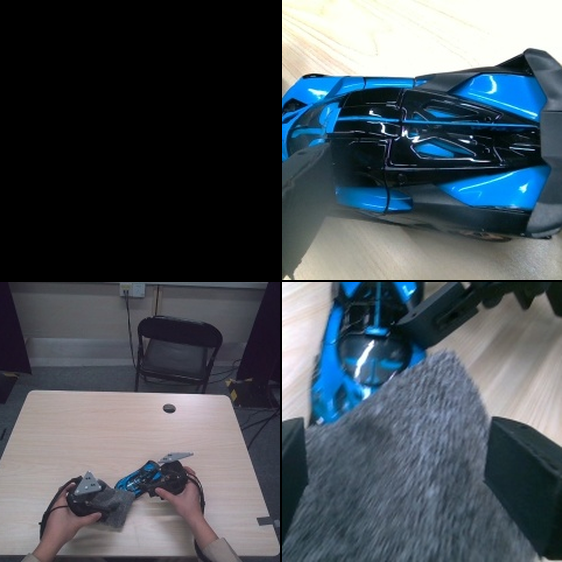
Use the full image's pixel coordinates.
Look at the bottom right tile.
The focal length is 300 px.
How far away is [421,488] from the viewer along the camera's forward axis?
0.155 metres

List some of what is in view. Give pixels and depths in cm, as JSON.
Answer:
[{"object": "grey fuzzy cloth", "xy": [399, 502], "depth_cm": 15.0}]

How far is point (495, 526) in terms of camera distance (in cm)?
14.9

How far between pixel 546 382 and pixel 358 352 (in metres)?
0.135

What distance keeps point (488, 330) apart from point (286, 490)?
0.696 ft

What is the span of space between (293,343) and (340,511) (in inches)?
4.96

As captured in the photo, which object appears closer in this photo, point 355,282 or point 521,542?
point 521,542

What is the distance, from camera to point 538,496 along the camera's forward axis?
0.257ft

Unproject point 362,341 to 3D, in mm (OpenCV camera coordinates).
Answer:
(-35, -47, 170)

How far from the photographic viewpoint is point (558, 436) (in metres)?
0.200

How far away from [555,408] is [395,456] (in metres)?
0.117

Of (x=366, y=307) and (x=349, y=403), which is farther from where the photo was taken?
(x=366, y=307)

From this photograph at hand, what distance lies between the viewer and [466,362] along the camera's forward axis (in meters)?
0.221

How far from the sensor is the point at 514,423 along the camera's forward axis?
0.098m

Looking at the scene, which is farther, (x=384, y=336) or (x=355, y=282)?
(x=355, y=282)

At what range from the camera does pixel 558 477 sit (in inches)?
2.81

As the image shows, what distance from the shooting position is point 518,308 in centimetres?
27.0

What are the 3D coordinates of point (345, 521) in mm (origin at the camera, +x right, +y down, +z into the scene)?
(-37, 48, 139)
